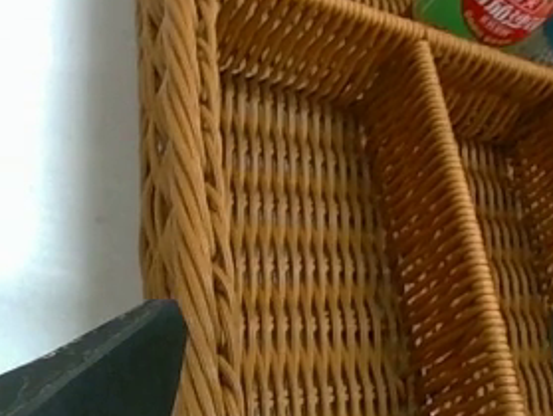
camera depth of the point at (0, 405):
98 mm
distance camera to the point at (177, 127):
234 mm
measured depth of the point at (347, 123):
340 mm
